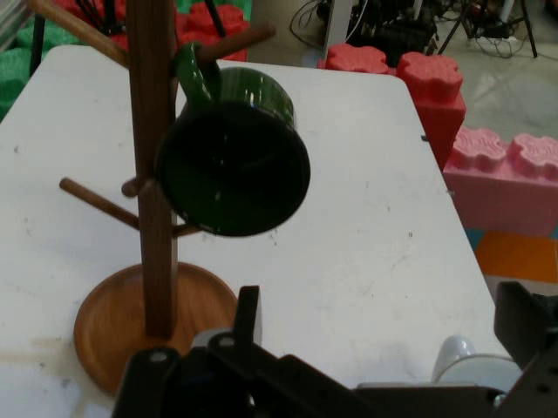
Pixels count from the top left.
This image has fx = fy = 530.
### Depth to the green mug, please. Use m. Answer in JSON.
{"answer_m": 0.384}

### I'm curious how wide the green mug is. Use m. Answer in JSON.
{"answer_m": 0.080}

